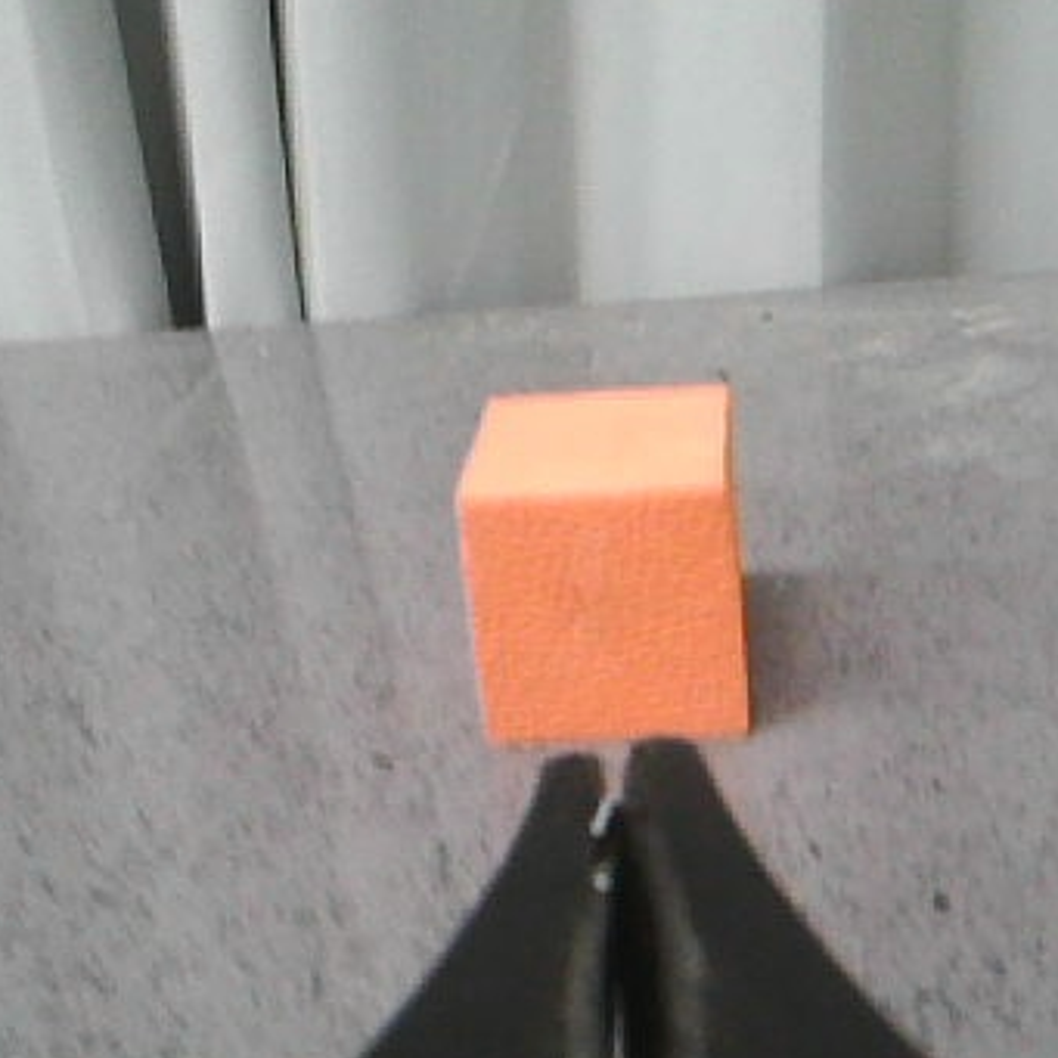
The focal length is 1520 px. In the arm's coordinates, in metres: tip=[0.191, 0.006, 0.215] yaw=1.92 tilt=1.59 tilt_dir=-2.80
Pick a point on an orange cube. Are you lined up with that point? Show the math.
Orange cube: at (600, 535)
Spot straight below the gripper: below the picture
Error right in the picture ≈ -0.012 m
Error up in the picture ≈ 0.196 m
Picture right, in the arm's axes = (cos(yaw), sin(yaw)) = (cos(1.92), sin(1.92)) = (-0.342, 0.940)
Picture up, in the arm's axes = (-sin(yaw), cos(yaw)) = (-0.940, -0.342)
Move = error right × picture right + error up × picture up = -0.012 × (-0.342, 0.940) + 0.196 × (-0.940, -0.342) = (-0.180, -0.078) m
New position = tip + move = (0.191, 0.006) + (-0.180, -0.078) = (0.011, -0.072) m
Length of the move = √((-0.180)² + (-0.078)²) = 0.196 m
Lined up (within 0.02 m)? 0.196 ≥ 0.02, so no
